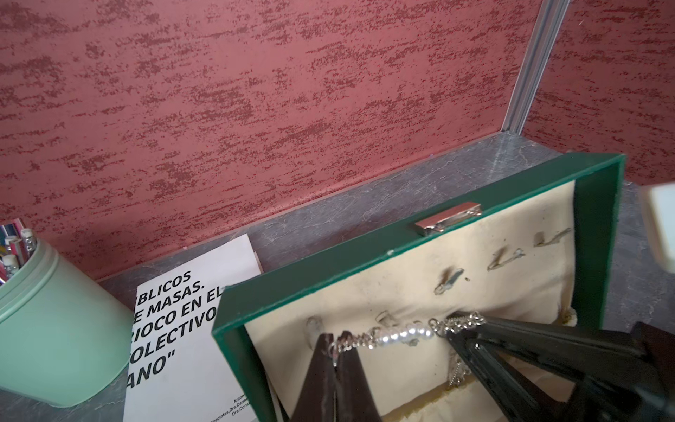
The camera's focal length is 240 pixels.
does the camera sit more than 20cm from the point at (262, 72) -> Yes.
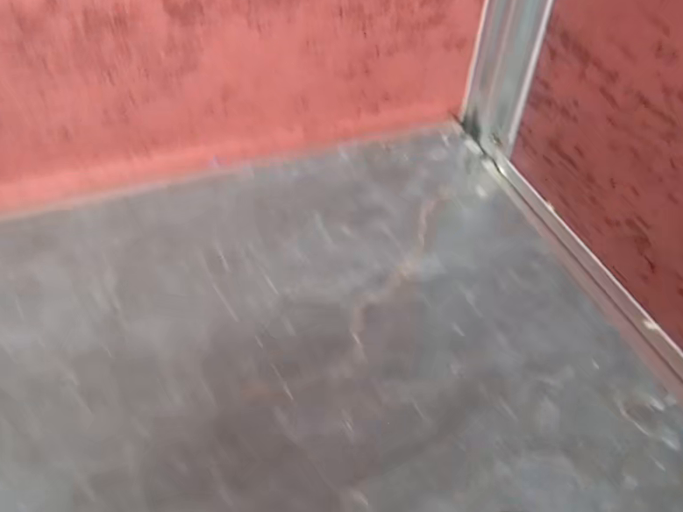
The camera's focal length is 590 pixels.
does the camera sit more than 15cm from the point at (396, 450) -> Yes.
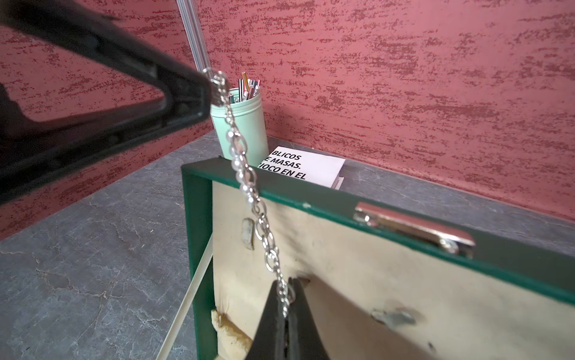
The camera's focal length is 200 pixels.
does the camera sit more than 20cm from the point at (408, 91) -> Yes.
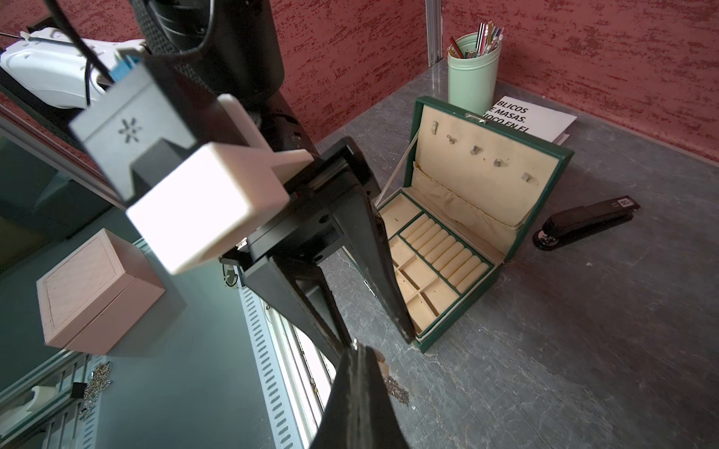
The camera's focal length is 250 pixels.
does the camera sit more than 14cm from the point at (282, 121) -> Yes.
